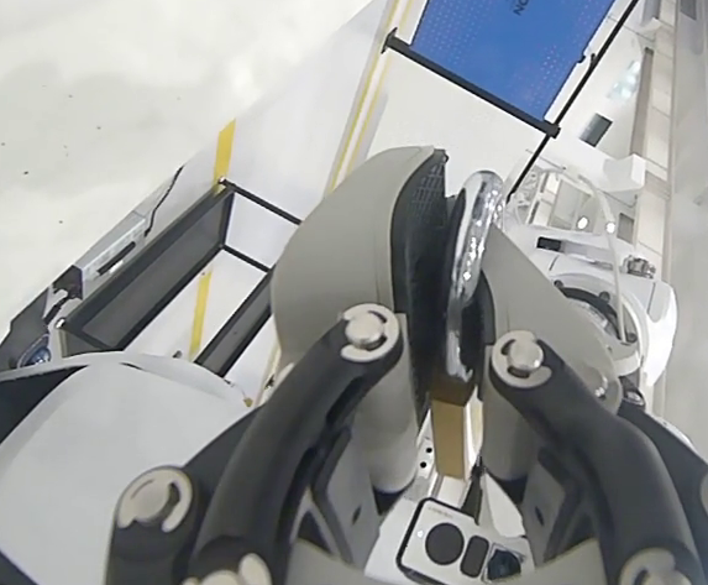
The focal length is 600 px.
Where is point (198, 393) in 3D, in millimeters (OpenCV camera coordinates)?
(-131, 85, 548)

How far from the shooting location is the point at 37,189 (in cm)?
26.7

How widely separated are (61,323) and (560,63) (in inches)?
107.36

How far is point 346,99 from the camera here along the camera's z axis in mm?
3526

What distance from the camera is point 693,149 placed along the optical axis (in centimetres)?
984.2

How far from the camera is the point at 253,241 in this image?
3329 millimetres

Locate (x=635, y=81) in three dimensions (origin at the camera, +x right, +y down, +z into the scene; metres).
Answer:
(5.169, -3.875, 9.886)

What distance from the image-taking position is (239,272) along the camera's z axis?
11.605 feet

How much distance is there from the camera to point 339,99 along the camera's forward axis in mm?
3390

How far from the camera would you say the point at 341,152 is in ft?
13.904

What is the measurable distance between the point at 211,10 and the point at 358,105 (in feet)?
12.317

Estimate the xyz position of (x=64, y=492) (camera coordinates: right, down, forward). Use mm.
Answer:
(-208, 144, 485)

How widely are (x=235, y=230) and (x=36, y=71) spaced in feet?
9.185

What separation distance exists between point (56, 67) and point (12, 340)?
90.1 centimetres

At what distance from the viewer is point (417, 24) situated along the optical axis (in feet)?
11.110

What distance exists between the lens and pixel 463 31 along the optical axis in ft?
10.684

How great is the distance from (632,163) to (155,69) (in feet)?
35.186

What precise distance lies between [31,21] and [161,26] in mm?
76
